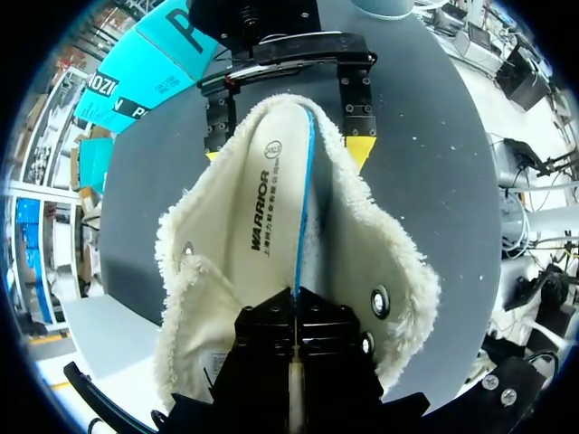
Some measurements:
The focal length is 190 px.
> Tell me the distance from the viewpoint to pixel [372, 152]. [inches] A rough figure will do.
Maybe 6 inches.
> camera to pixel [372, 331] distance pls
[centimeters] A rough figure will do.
Roughly 6 centimeters.
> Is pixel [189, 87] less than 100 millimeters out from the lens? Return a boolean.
false
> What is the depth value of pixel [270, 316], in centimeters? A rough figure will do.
8 centimeters or so.
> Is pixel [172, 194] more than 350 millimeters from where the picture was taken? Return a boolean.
false
